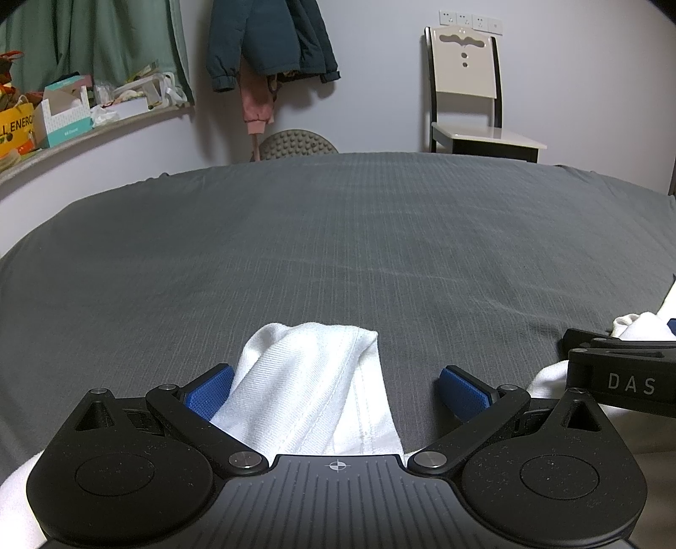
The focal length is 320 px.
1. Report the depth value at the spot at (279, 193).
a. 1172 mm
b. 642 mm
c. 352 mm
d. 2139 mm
c.
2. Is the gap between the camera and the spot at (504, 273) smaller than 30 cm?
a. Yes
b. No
a.
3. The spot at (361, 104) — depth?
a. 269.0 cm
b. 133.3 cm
b.
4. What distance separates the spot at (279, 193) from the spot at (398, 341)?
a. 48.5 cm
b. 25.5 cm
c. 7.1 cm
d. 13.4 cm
b.
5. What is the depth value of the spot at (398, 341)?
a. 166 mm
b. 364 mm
a.
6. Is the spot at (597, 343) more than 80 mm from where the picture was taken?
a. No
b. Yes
b.
